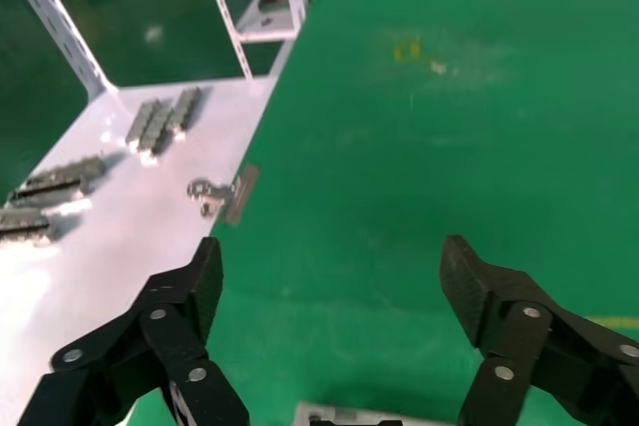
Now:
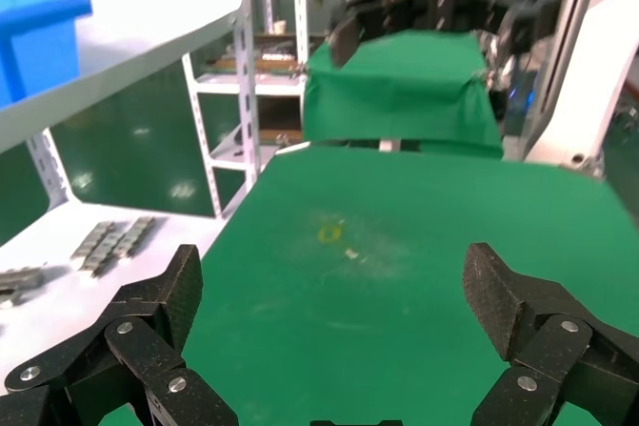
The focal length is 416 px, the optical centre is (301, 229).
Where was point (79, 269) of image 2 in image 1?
[137, 150]
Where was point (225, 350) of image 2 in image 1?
[318, 185]
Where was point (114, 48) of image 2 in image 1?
out of view
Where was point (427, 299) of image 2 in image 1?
[543, 98]
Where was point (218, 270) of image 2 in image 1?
[288, 111]
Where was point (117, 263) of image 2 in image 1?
[173, 140]
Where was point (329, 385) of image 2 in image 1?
[447, 201]
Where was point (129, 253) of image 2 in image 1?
[183, 126]
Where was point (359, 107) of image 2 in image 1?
out of view
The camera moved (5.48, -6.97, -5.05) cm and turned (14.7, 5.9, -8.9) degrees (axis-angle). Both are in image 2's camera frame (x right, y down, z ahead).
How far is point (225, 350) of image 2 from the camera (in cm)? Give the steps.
In image 1: (318, 185)
Lens distortion: small
With the camera's turn undone = (318, 185) rotated by (-14.7, -5.9, 8.9) degrees = (273, 292)
Disparity in y = 292 - 350 = -58 px
Pixels from centre = 292 - 229 = 63 px
Depth = (focal length · move down - pixels from centre · move ahead) / disparity = (416 · (-6.97) - 63 · (-5.05)) / (-58) = (-2899.52 - (-318.15)) / (-58) = -2581.37 / (-58) = 44.5 cm
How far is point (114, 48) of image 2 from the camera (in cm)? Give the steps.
In image 1: out of view, so can't triangulate
Estimated depth ≈ 41.8 cm
